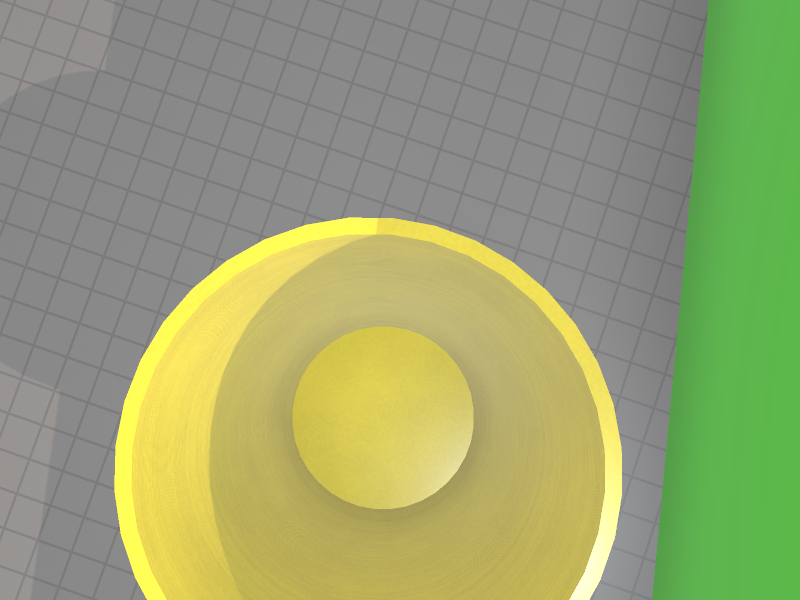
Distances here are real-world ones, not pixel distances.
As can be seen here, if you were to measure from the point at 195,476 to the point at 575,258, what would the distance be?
0.142 m

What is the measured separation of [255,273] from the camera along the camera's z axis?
0.489 feet

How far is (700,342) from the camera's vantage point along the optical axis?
23.5 cm

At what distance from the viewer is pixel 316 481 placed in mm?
249

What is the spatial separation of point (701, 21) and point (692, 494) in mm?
151

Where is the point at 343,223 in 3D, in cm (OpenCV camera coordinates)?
(-1.0, -1.4, 14.4)

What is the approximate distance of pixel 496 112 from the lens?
26.1 centimetres

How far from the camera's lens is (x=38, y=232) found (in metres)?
0.259

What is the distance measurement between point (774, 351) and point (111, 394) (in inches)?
7.56

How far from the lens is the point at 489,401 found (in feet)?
0.744

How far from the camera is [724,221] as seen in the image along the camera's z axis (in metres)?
0.227

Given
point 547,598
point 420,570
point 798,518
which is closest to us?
point 547,598

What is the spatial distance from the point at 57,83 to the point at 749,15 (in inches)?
8.38

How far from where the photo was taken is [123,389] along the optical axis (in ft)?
0.839

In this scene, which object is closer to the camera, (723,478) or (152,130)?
(723,478)

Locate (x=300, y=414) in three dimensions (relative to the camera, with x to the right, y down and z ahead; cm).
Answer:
(-3.1, 3.6, 25.1)

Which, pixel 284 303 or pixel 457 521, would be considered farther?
pixel 457 521
